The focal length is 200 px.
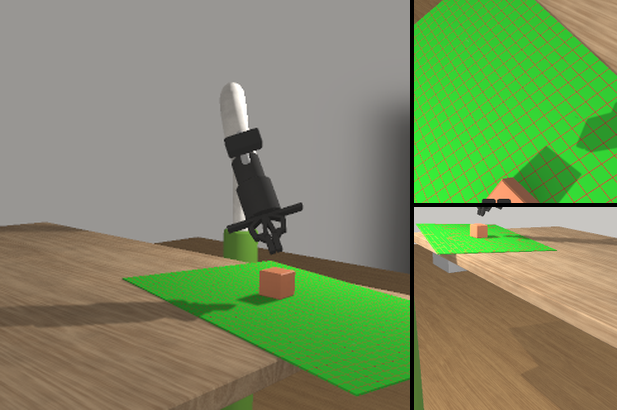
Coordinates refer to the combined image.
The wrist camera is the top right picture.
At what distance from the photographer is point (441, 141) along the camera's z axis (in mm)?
253

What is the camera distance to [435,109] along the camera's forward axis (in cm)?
27.0

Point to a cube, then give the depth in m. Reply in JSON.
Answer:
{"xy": [519, 201], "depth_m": 0.172}

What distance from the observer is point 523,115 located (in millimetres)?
238

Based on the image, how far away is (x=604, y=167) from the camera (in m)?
0.203

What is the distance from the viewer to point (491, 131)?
0.241 meters

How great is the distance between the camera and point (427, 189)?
23.7cm

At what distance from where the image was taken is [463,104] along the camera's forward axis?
0.858ft
